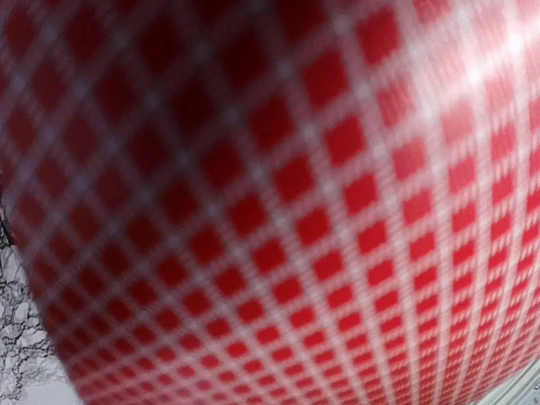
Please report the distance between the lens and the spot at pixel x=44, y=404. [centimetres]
21.5 centimetres
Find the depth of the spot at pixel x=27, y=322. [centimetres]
20.2 centimetres
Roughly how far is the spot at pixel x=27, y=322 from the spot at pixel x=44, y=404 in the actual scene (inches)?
3.5 inches
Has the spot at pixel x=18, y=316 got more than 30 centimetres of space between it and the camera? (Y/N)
N
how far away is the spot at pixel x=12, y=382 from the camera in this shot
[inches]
8.3 inches
